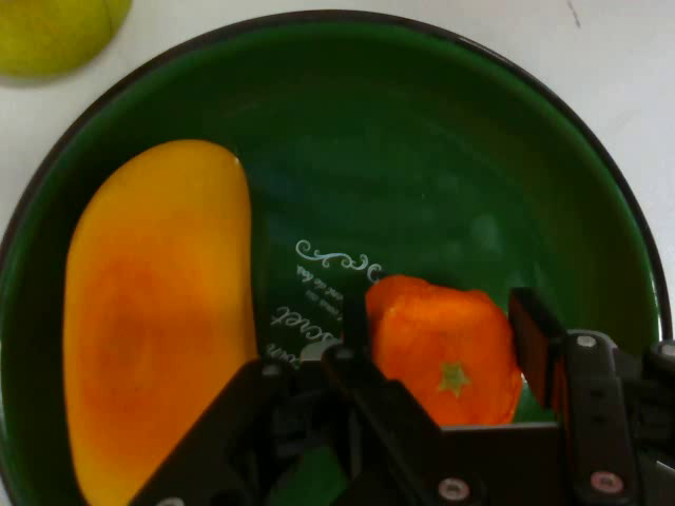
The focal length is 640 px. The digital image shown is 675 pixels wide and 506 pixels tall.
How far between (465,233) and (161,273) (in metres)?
0.111

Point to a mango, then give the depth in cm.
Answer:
[158,315], 19.1 cm

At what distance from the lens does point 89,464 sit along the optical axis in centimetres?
19.0

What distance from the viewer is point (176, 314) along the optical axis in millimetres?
191

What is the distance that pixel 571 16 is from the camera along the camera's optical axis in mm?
253

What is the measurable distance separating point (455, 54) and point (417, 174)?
4.5 centimetres

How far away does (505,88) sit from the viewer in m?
0.211

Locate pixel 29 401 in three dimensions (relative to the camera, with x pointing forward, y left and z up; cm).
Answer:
(21.4, 10.3, -5.0)

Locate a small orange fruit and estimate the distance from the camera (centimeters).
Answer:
(447, 357), 17.7 centimeters

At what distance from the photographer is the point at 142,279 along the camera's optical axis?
19.2 centimetres

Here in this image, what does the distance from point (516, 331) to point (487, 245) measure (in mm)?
59

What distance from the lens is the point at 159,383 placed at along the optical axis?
0.188 metres

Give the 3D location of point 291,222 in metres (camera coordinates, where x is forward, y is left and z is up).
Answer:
(0.235, 0.017, 0.011)

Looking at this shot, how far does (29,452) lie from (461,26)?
8.59 inches

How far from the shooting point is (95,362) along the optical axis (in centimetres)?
18.9

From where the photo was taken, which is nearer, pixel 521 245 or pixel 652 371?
pixel 652 371

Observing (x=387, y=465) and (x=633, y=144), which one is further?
(x=633, y=144)

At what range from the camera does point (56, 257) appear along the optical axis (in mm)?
215
